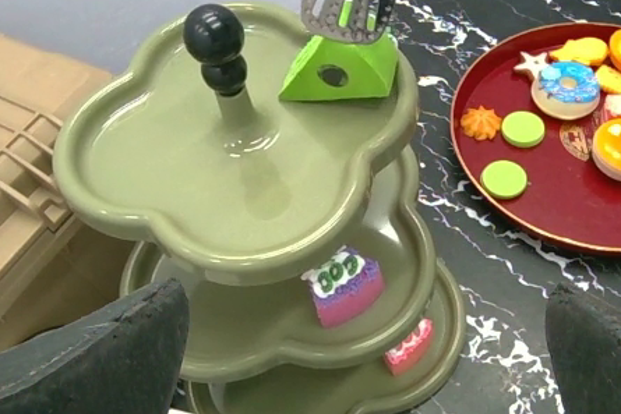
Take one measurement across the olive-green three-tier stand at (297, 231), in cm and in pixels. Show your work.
Real span: about 33.1 cm
Endpoints: (173, 24), (404, 409)
Apparent span = sqrt((404 - 173)^2 + (409 - 24)^2) = 449 px
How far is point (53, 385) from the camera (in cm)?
8.7
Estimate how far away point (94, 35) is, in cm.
61.4
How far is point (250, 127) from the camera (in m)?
0.340
